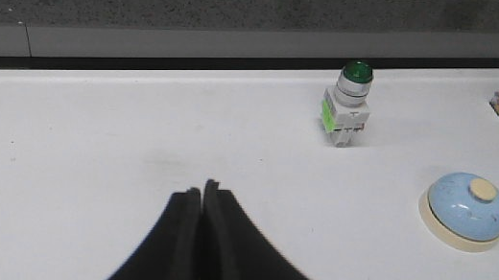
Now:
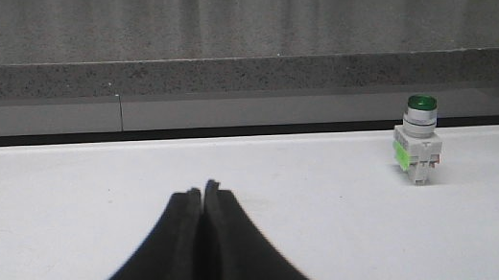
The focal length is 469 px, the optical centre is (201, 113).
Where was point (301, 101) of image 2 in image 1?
[235, 37]
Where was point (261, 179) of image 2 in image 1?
[183, 133]
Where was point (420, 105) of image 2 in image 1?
[355, 77]
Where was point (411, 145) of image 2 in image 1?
[338, 114]
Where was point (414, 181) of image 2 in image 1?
[335, 143]
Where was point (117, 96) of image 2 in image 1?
[21, 23]
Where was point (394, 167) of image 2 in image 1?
[318, 121]
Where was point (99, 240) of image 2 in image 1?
[0, 213]
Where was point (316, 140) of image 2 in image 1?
[246, 80]
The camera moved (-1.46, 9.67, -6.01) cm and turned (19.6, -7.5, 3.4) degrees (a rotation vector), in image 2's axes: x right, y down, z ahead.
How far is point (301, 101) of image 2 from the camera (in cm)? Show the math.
Match in image 1: (235, 37)
Lens distortion: small
Without the rotation = (235, 37) rotated by (-19.6, 7.5, -3.4) degrees = (299, 195)
Parallax in y = 195 - 101 = 94 px
Pixels from centre = 195 - 113 = 82 px
Depth = (focal length * move down - pixels from centre * move ahead) / parallax = (469 * 9.67 - 82 * (-6.01)) / 94 = (4535.23 - (-492.82)) / 94 = 5028.05 / 94 = 53.5 cm
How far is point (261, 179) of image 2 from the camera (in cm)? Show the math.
Match in image 1: (183, 133)
Lens distortion: small
Without the rotation = (183, 133) rotated by (-19.6, 7.5, -3.4) degrees = (253, 303)
Parallax in y = 303 - 179 = 124 px
Pixels from centre = 303 - 113 = 190 px
Depth = (focal length * move down - pixels from centre * move ahead) / parallax = (469 * 9.67 - 190 * (-6.01)) / 124 = (4535.23 - (-1141.9)) / 124 = 5677.13 / 124 = 45.8 cm
